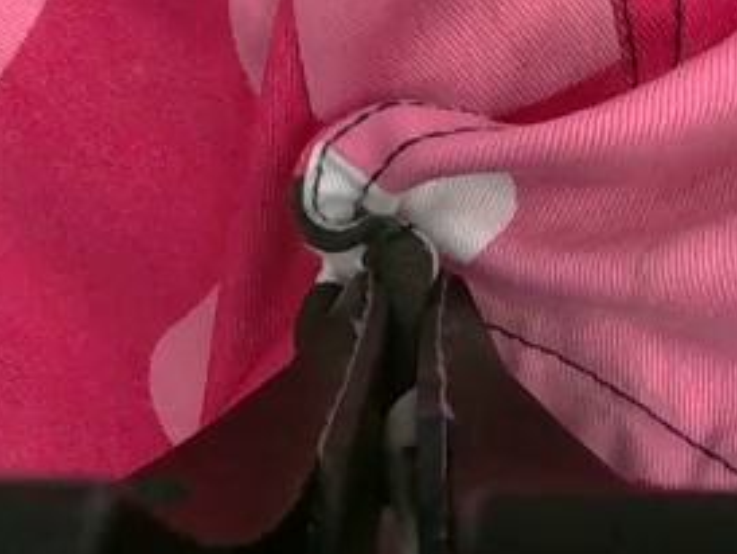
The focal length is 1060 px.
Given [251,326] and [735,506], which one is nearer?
[735,506]

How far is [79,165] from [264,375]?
0.039 metres

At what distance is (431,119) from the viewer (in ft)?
0.414

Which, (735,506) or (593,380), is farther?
(593,380)

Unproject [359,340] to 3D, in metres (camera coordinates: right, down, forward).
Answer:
(-0.001, 0.007, 0.116)

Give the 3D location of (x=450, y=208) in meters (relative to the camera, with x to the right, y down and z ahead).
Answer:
(0.010, -0.009, 0.131)

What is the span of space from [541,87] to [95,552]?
101 millimetres

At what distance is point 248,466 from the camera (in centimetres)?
8.3

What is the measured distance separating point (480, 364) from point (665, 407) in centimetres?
3.7

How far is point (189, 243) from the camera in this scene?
152 millimetres

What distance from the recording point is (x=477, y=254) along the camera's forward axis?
133mm

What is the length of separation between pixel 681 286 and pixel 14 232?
9.5 centimetres

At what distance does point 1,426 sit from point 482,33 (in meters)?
0.099

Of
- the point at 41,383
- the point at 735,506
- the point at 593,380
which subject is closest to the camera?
the point at 735,506

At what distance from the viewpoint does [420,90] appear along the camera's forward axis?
0.129 metres

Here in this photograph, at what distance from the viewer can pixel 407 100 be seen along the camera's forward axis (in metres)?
0.130

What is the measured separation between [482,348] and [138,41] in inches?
2.47

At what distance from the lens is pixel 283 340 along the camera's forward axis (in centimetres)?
15.2

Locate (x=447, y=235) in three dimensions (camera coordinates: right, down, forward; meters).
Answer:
(0.010, -0.005, 0.133)

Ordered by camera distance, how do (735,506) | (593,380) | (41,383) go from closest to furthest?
(735,506) < (593,380) < (41,383)

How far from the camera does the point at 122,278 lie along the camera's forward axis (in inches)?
6.21

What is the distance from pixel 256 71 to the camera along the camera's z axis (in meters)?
0.137
